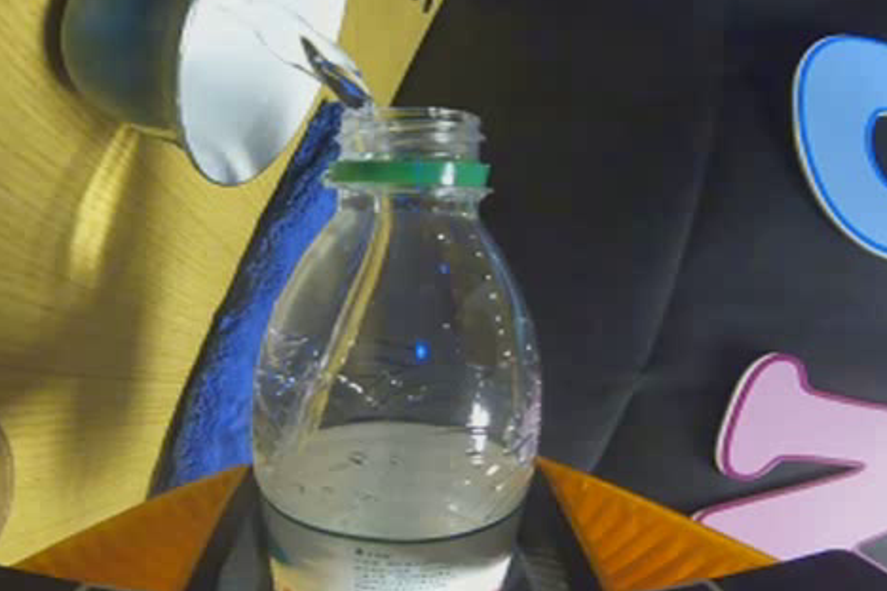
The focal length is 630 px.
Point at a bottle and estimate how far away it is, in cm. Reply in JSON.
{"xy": [401, 358], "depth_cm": 11.1}
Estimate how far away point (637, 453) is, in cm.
50.1
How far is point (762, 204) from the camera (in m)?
0.54
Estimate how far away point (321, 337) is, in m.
0.11
